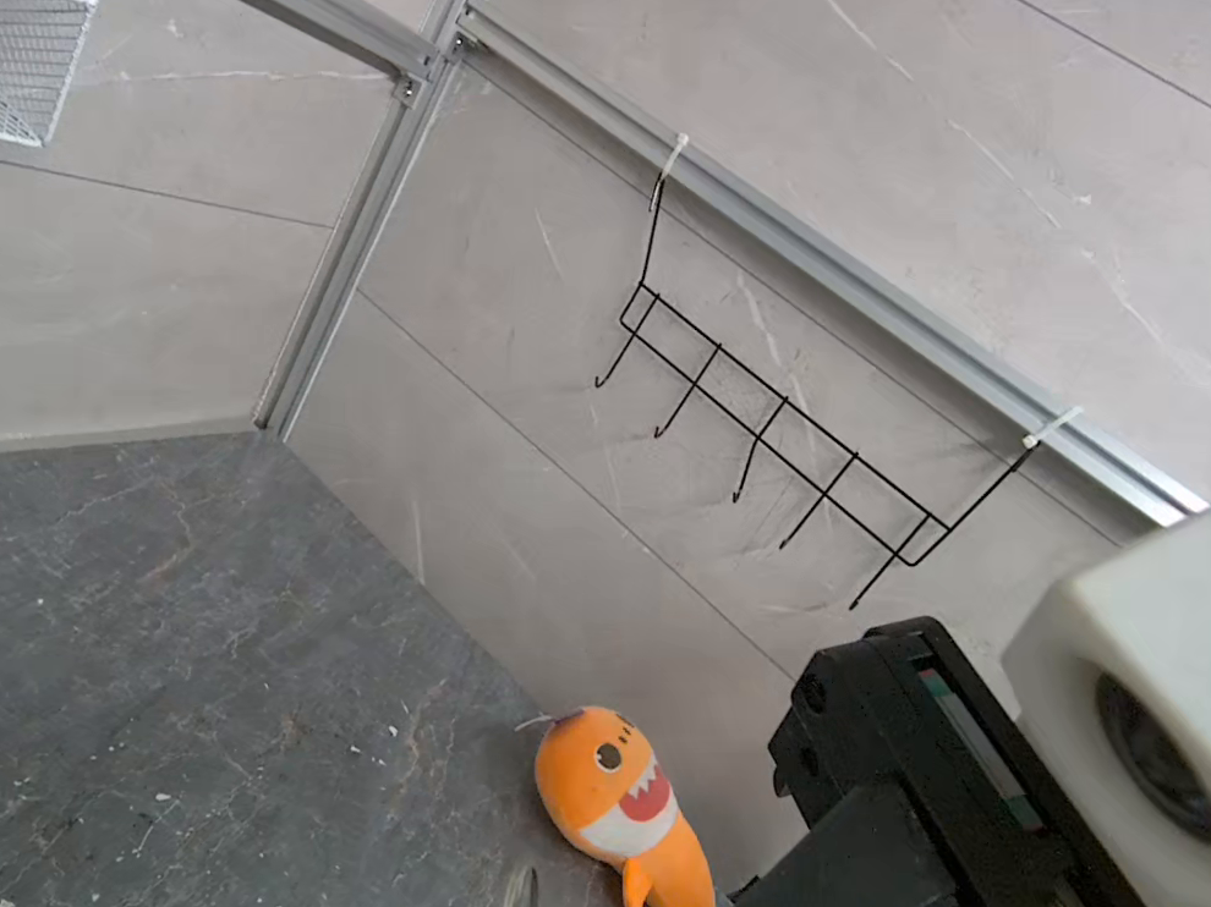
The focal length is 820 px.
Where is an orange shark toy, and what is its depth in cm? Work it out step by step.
Location: (606, 791)
Edge pixels: (587, 854), (677, 807)
Apparent size = sqrt((677 - 587)**2 + (854 - 807)**2) = 102 px
Actual size ~ 8.5 cm
Depth = focal length * actual size / apparent size = 820 * 8.5 / 102 = 68.3 cm
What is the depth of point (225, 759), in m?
0.595
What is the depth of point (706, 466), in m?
0.789
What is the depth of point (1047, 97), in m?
0.617
